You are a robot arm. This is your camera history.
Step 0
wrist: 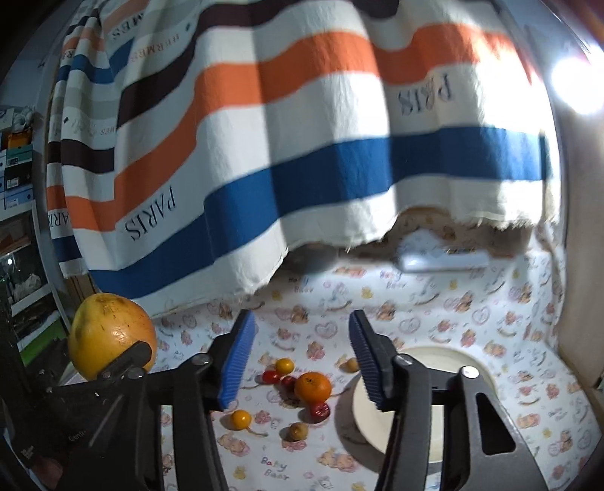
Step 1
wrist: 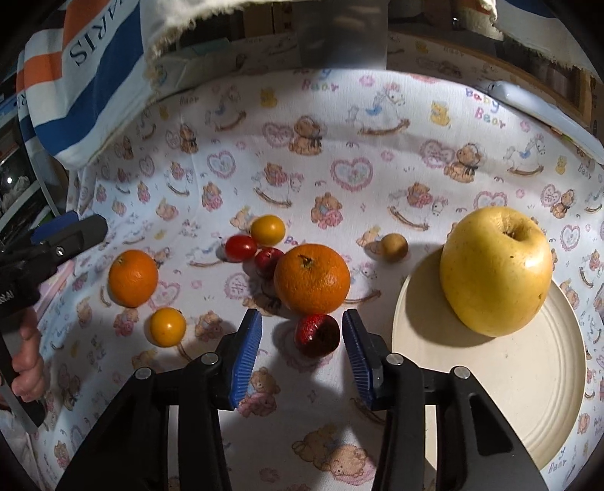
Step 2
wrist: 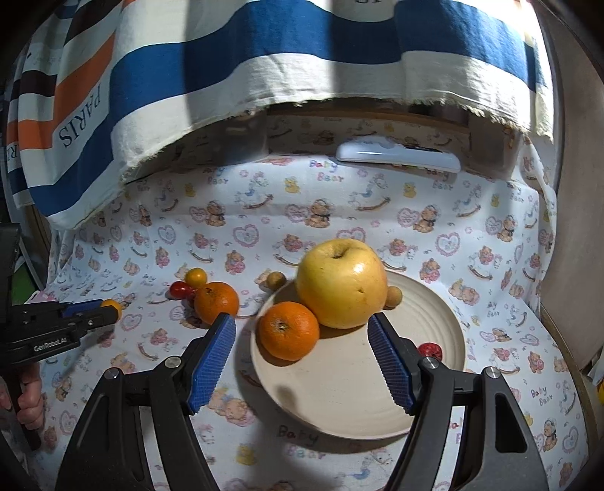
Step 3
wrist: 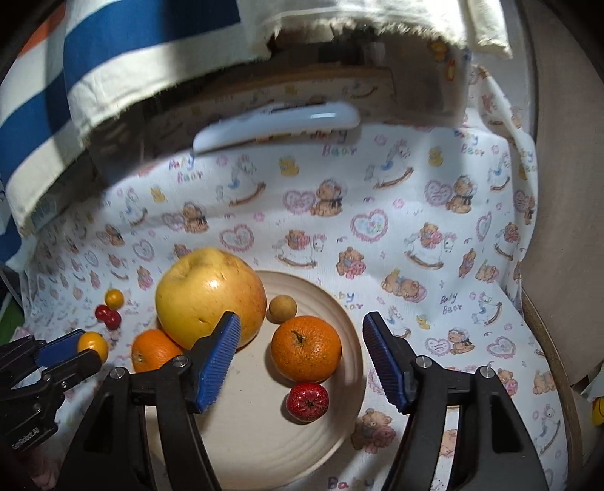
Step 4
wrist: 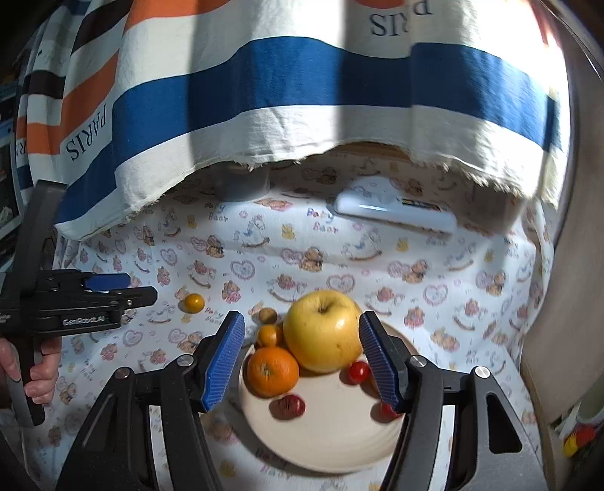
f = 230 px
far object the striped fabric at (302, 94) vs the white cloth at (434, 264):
The white cloth
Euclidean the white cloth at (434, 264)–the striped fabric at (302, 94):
23.7 cm
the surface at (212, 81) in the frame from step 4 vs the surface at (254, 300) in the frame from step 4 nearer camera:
The surface at (212, 81) in the frame from step 4
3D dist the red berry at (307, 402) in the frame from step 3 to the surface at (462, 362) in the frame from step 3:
14.2 cm
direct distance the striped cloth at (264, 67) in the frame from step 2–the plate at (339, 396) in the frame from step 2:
27.2 cm
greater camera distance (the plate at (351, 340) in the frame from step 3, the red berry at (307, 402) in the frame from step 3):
The plate
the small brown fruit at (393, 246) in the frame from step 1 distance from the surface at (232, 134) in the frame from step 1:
17.5 cm
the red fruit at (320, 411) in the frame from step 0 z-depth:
23.9 cm
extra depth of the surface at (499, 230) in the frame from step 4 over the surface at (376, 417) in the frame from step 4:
4.6 cm
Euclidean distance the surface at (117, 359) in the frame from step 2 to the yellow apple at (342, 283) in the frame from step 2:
25.6 cm
